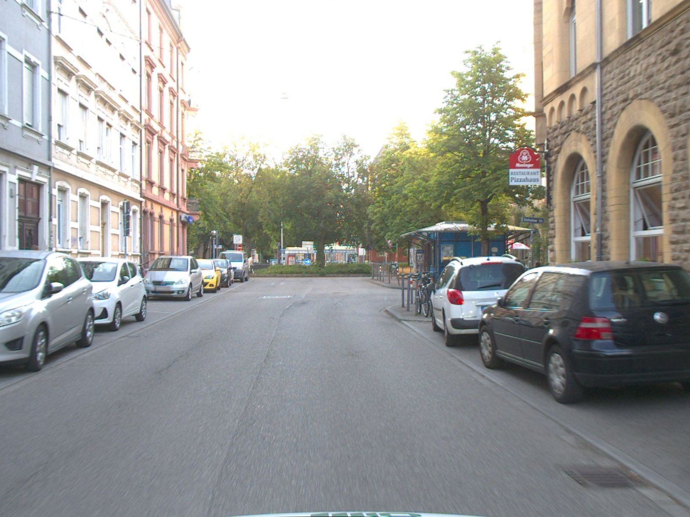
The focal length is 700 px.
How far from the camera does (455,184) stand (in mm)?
32970

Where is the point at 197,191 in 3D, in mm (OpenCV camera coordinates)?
(-11451, -4948, 53854)

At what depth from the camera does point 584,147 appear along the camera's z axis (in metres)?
16.2

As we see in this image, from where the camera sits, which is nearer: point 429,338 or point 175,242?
point 429,338

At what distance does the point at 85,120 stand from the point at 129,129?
6585 millimetres

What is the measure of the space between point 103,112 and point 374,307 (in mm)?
15372

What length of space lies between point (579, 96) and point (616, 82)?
176cm

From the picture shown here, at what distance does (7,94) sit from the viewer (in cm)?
1983

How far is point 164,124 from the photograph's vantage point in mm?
42910

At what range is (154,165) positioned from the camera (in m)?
40.0

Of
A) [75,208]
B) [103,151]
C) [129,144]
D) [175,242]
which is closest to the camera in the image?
[75,208]

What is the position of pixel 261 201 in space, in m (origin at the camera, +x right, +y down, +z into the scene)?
(-7.44, -4.84, 61.61)

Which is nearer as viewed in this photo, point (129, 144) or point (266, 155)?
point (129, 144)

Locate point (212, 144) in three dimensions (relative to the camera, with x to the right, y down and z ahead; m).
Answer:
(-10.40, -8.52, 54.29)

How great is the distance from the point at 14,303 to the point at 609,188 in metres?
11.7

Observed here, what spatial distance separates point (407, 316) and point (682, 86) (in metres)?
8.54

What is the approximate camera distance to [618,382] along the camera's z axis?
6.99 metres

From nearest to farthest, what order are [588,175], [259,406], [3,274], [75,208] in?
[259,406] → [3,274] → [588,175] → [75,208]

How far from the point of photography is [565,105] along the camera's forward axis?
17091 millimetres

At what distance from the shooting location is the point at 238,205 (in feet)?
211

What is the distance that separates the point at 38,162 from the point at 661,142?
17.9 meters

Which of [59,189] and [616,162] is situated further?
[59,189]

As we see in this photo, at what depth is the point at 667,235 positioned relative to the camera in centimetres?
1245
